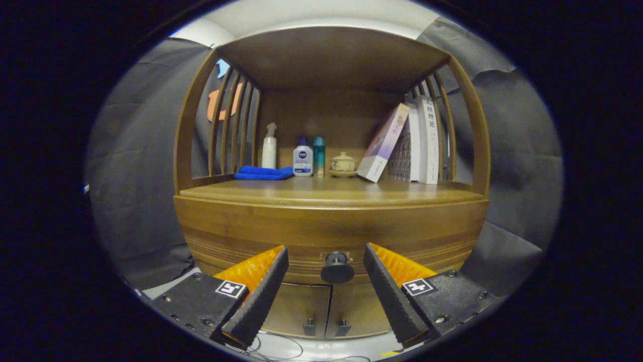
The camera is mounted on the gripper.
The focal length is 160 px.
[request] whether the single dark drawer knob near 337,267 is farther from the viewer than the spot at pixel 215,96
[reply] No.
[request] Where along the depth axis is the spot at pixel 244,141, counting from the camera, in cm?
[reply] The spot at pixel 244,141 sits about 42.0cm away.
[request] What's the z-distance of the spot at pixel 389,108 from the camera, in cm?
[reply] Roughly 49.0cm.
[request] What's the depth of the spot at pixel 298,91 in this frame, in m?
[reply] The spot at pixel 298,91 sits about 0.478m away.
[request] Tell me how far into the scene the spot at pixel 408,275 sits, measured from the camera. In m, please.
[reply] 0.081m from the camera.
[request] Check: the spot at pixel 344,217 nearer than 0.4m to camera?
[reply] Yes.
